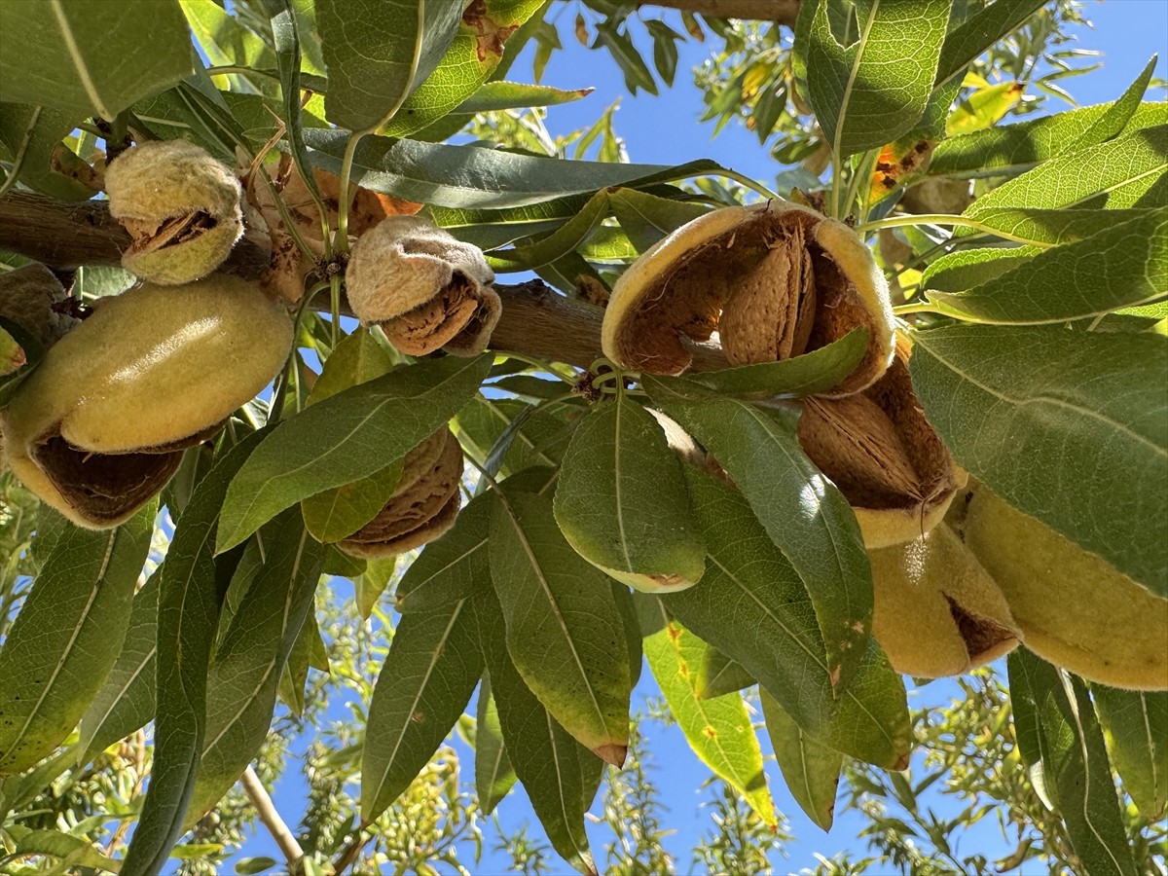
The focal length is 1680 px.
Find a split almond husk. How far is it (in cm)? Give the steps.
Position in the image: (751, 292)
Edge pixels: (608, 304), (887, 285)
Span in pixels = √((887 − 608)² + (304 − 285)²) = 280 px
True span ≈ 4.4 cm
Depth = focal length × true span ÷ span in pixels = 1680 × 4.4 ÷ 280 = 26.4 cm
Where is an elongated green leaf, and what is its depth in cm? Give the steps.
Position in the image: (475, 170)
Edge pixels: (310, 160), (713, 170)
Span in pixels = √((713 − 310)² + (170 − 160)²) = 403 px
True span ≈ 6.9 cm
Depth = focal length × true span ÷ span in pixels = 1680 × 6.9 ÷ 403 = 28.8 cm
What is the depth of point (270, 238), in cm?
28.4
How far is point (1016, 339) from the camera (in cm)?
25.9
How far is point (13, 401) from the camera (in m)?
0.261
